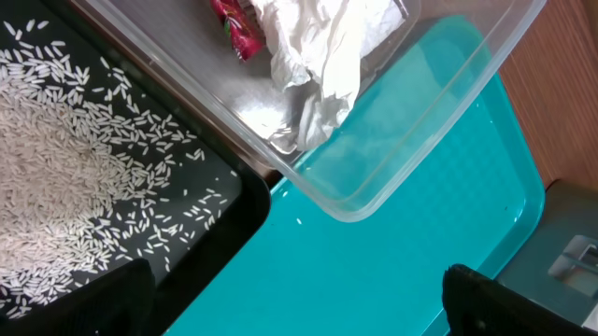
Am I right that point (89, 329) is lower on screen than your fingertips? yes
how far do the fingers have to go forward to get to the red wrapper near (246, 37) 10.1cm
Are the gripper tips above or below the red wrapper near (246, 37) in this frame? below
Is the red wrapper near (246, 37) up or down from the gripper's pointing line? up
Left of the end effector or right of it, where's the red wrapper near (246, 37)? left
